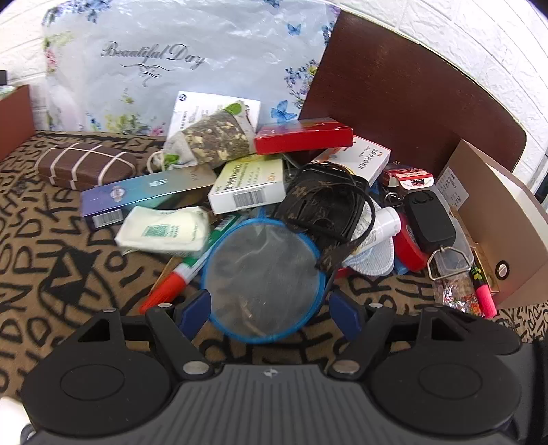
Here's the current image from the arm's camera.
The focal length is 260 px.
Between the surface at [212, 409] and the surface at [162, 293], the distance is 13.7 cm.
In this image, the depth of the surface at [162, 293] is roughly 16.5 cm.
From the camera's viewpoint, the farther of the surface at [82, 92] and the surface at [164, 172] is the surface at [82, 92].
